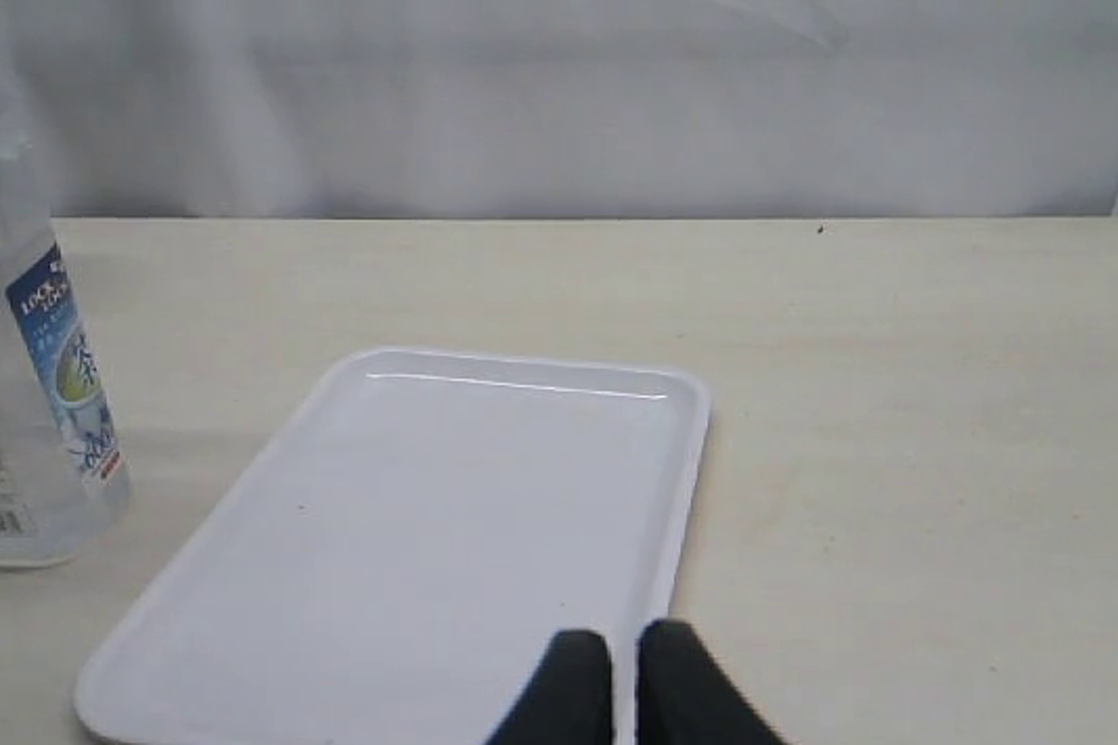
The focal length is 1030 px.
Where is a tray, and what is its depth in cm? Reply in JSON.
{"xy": [438, 545], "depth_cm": 42.8}
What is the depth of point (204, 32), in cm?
66.7
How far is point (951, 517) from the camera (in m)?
0.435
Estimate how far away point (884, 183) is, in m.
0.694
